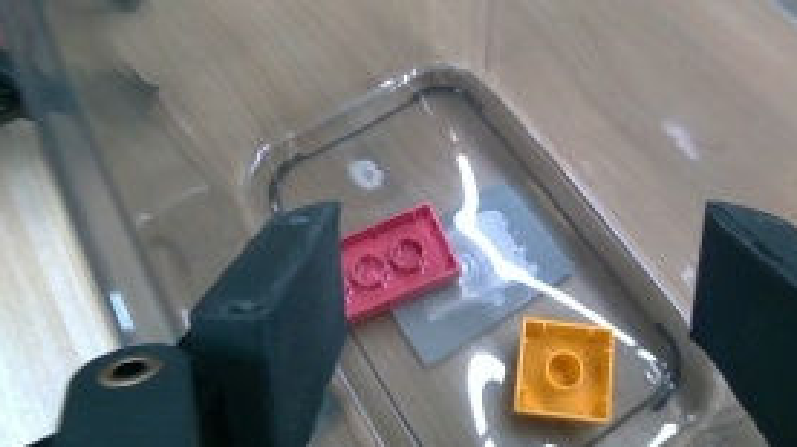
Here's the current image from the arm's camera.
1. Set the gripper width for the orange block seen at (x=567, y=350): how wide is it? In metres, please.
0.034
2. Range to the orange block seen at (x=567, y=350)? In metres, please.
0.227
